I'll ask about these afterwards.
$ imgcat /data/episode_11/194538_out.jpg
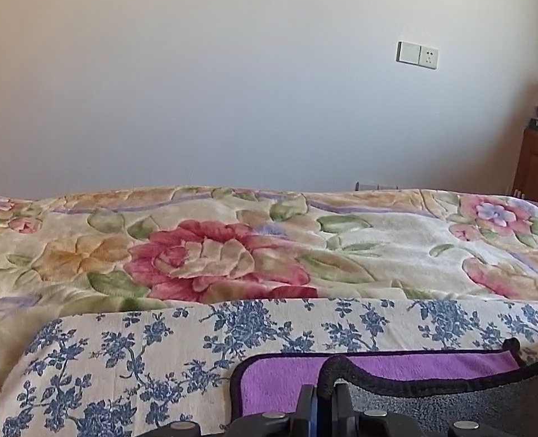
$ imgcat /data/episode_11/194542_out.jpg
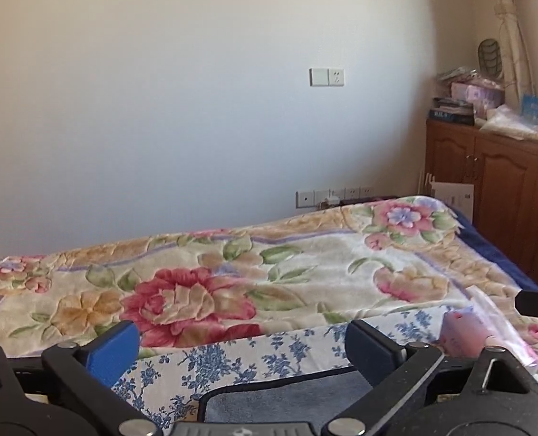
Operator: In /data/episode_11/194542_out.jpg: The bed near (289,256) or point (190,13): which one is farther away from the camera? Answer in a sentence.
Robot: Between the bed near (289,256) and point (190,13), the more distant from the lens is point (190,13).
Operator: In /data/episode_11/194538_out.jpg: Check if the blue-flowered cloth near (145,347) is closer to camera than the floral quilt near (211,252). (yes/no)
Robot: Yes.
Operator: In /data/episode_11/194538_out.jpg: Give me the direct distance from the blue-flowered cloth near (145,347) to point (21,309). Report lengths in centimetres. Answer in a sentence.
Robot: The segment joining the blue-flowered cloth near (145,347) and point (21,309) has a length of 19.9 cm.
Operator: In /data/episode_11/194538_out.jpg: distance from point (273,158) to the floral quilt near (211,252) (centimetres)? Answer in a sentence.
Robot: The Euclidean distance from point (273,158) to the floral quilt near (211,252) measures 100.0 cm.
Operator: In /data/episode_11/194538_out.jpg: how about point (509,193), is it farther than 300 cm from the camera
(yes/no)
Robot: No.
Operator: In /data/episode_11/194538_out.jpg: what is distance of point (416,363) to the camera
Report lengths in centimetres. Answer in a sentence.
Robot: The camera depth at point (416,363) is 34.2 cm.
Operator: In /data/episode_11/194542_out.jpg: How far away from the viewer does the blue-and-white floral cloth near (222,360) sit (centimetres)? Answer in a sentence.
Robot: The blue-and-white floral cloth near (222,360) has a depth from the camera of 47.9 cm.
